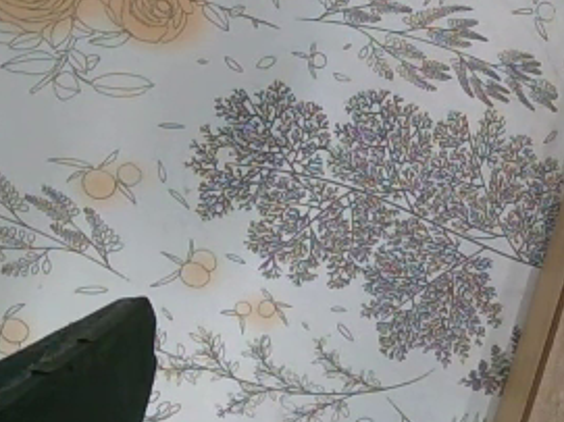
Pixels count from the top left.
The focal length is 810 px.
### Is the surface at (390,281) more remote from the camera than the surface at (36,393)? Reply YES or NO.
YES

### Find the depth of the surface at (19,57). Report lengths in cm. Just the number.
29.5

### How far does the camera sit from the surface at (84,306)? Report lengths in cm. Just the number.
30.7

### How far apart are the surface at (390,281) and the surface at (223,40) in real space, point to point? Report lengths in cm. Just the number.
11.3

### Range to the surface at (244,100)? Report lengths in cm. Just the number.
30.8

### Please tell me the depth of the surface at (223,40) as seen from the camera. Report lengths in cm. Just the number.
30.4

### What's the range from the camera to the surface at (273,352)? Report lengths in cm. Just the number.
32.0

